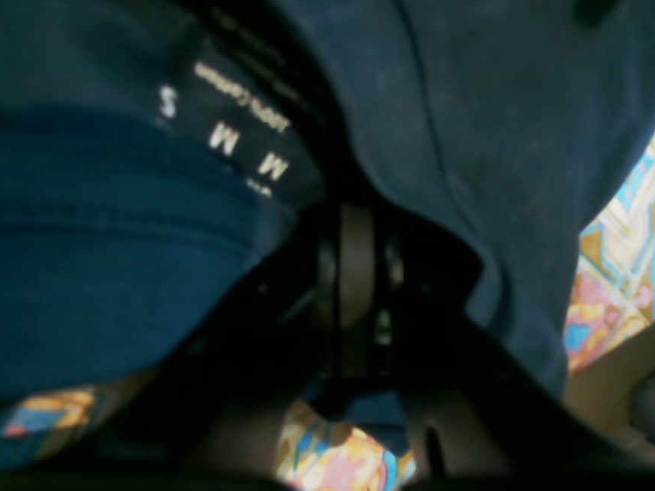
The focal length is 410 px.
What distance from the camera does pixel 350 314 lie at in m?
0.10

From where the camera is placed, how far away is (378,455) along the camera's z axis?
0.14 metres

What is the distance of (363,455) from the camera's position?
14.3 cm

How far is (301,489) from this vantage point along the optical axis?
5.37 inches
